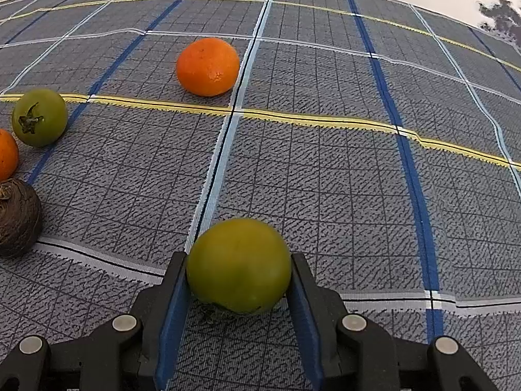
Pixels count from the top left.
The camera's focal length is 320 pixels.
[request] Which side of centre would the small dark fruit @ x=10, y=214 appear on in a copy of this photo wrongly mirrored left-to-right once, right or left?
[reply] right
[request] Suppose a camera move to centre the small dark fruit @ x=10, y=214 is too large. Which side of centre will the small dark fruit @ x=10, y=214 end up on, left or right?
[reply] right
